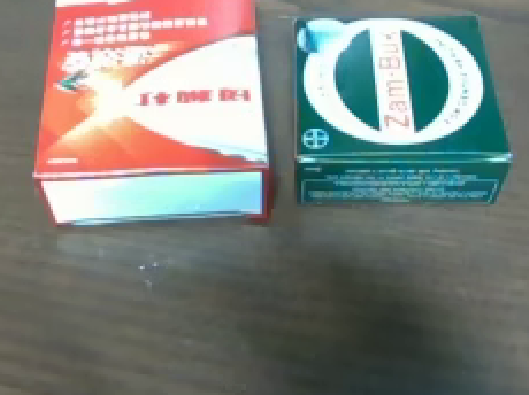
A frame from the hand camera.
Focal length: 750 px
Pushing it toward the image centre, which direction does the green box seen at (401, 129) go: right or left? left
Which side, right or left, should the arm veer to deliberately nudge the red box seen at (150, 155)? left
